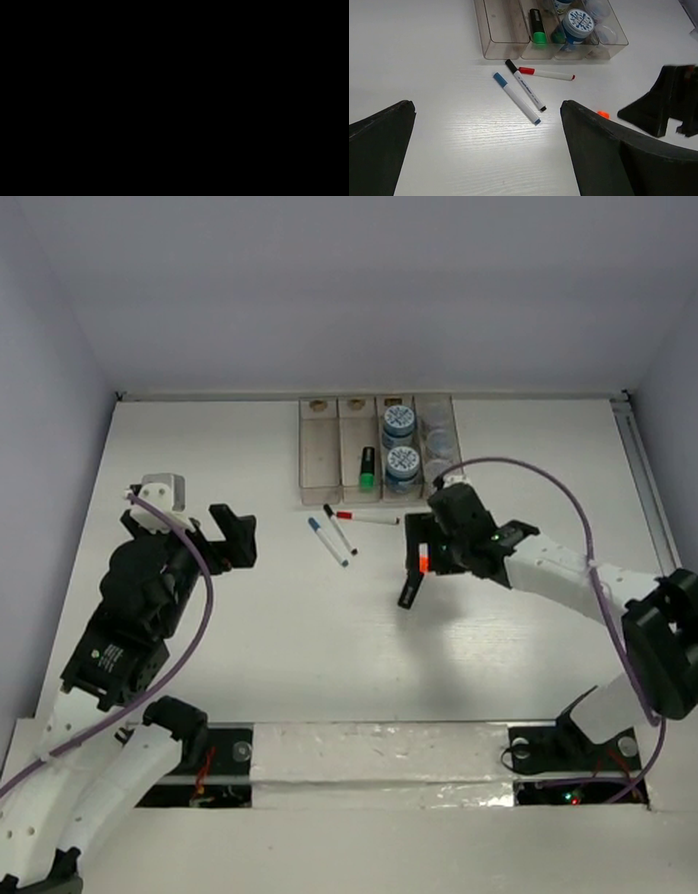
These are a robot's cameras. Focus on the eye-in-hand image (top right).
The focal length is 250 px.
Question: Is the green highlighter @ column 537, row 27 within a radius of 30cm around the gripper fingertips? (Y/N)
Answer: N

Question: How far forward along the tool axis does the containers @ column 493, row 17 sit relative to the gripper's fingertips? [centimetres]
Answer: around 36.9cm

